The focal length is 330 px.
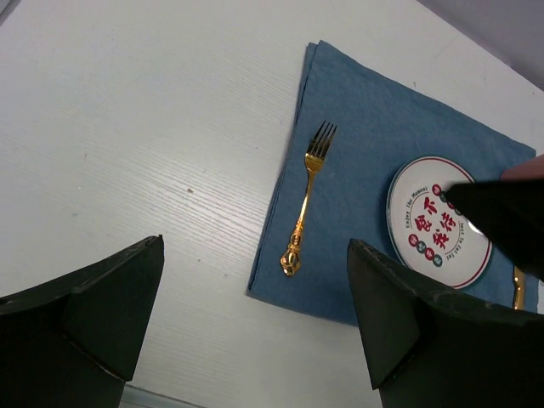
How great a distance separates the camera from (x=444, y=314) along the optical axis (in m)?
0.067

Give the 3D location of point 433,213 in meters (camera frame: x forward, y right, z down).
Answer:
(0.489, 0.247, 0.009)

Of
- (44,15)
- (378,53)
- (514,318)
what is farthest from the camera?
(378,53)

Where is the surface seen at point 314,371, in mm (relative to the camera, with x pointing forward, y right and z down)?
(388, 58, 192)

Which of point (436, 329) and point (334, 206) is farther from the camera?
point (334, 206)

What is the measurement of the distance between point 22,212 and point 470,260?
22.41 inches

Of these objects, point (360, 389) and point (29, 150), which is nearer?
point (29, 150)

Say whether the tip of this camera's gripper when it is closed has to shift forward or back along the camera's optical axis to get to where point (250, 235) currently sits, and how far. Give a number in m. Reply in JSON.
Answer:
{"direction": "forward", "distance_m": 0.246}

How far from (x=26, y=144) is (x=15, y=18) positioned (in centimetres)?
14.6

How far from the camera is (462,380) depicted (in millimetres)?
64

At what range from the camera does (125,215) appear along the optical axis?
35.5cm

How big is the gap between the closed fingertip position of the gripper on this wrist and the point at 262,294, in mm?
246

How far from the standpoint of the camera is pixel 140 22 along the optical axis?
15.95 inches

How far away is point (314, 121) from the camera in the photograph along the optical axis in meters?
0.454

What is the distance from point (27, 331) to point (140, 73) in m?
0.386

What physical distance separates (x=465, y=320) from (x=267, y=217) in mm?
348

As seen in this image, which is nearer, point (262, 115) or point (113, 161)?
point (113, 161)

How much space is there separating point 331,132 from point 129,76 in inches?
10.38

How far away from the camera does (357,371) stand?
406 mm

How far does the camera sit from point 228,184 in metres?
0.399

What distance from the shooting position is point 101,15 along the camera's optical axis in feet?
1.284

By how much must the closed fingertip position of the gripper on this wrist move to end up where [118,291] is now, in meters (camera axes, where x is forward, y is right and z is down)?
(-0.043, -0.042, 0.010)

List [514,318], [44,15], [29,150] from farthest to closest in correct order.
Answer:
[44,15] → [29,150] → [514,318]

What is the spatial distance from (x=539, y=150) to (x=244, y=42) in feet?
1.883

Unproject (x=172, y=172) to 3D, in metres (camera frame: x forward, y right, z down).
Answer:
(0.380, -0.106, -0.039)

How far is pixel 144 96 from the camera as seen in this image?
15.26 inches

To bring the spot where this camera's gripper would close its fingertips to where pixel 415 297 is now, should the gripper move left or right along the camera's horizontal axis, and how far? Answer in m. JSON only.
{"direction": "right", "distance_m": 0.042}
